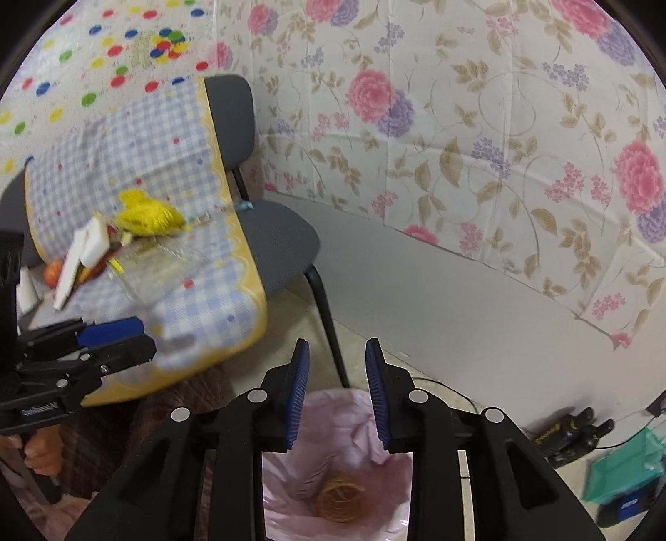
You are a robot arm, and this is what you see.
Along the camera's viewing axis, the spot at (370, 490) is 34 centimeters out.
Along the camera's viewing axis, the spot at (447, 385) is 65 centimeters out.
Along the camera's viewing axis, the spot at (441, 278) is 50 centimeters out.
